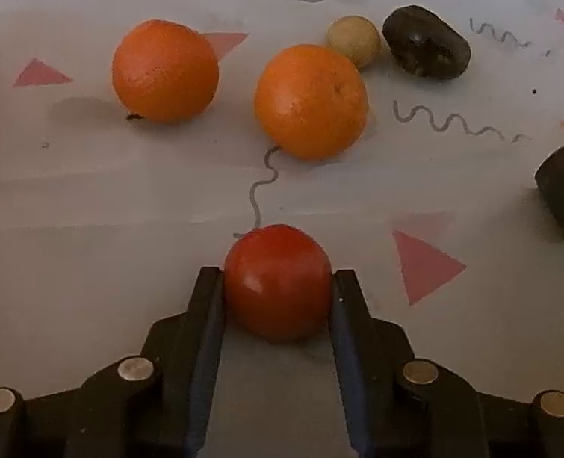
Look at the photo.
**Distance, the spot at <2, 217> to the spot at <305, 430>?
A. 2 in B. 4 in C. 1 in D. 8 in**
B. 4 in

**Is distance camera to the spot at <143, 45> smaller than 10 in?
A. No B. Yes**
B. Yes

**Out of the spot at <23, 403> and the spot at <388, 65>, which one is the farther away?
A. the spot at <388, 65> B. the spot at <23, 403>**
A. the spot at <388, 65>

